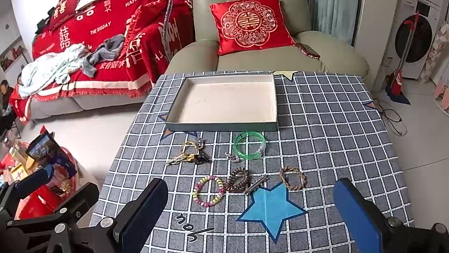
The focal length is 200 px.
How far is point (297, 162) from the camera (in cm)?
42.1
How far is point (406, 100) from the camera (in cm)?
127.1
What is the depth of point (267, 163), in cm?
42.6
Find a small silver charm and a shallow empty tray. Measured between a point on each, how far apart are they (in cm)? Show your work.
Small silver charm: at (233, 157), depth: about 43.9 cm
Shallow empty tray: at (223, 126), depth: about 47.7 cm
Gap in the image plane: about 7.5 cm
Depth gap = 47.7 - 43.9 = 3.8 cm
Straight-line distance = sqrt(gap in the image plane^2 + depth gap^2) = sqrt(7.5^2 + 3.8^2) = 8.4 cm
